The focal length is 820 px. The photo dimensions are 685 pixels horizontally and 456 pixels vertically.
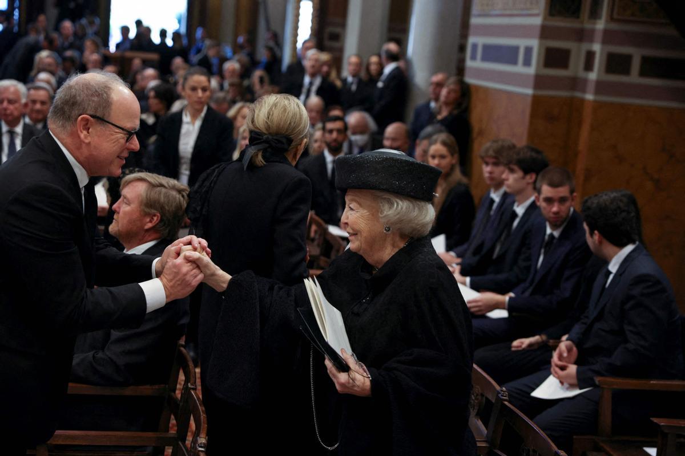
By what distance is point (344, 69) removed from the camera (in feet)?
40.4

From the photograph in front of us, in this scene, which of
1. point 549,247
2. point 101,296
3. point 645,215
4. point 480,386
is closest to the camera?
point 101,296

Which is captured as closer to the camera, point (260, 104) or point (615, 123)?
point (260, 104)

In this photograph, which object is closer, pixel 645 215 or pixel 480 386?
pixel 480 386

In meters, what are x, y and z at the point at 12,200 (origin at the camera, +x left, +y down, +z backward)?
(0.86, -0.07, -2.13)

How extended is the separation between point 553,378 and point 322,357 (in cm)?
173

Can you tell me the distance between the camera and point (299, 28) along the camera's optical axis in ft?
53.2

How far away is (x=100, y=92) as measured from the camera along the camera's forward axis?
2.32 meters

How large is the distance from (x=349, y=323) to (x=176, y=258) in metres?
0.64

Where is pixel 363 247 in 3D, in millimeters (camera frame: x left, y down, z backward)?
(-64, 60, -2502)

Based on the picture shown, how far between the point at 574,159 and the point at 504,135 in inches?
28.3

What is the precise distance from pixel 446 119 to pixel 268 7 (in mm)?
12406

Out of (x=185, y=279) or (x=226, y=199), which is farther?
(x=226, y=199)

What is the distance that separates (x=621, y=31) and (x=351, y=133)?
2857 mm

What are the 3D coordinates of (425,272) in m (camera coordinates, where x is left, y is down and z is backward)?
(-0.24, 0.13, -2.37)

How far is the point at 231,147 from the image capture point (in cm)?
614

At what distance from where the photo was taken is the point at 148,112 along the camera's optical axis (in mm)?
7527

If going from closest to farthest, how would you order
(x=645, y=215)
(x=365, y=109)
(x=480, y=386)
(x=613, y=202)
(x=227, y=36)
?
(x=480, y=386) → (x=613, y=202) → (x=645, y=215) → (x=365, y=109) → (x=227, y=36)

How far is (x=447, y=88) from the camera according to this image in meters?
7.43

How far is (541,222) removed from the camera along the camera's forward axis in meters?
4.77

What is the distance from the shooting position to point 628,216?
3.79m

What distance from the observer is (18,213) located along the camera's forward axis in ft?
6.97

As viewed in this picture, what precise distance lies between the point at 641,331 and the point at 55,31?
19.6 meters
